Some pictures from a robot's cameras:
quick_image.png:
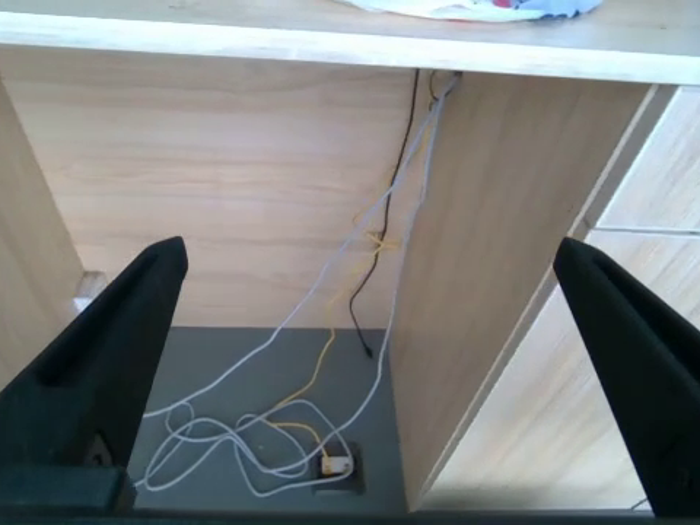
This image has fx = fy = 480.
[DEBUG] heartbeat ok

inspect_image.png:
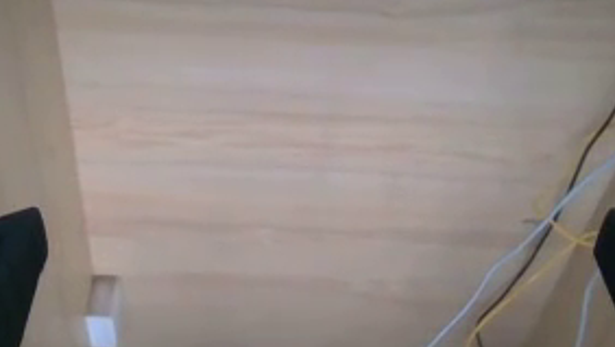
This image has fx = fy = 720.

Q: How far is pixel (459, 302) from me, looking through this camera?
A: Roughly 118.7 cm from the viewpoint.
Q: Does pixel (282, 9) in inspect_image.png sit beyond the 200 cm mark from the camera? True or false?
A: false
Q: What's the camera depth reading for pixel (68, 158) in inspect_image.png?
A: Roughly 91.1 cm from the viewpoint.
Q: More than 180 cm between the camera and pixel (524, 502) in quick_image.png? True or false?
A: false
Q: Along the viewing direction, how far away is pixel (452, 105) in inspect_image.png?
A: Its depth is about 95.0 cm.
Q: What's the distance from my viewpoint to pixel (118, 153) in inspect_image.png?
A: 94.9 cm from the camera.
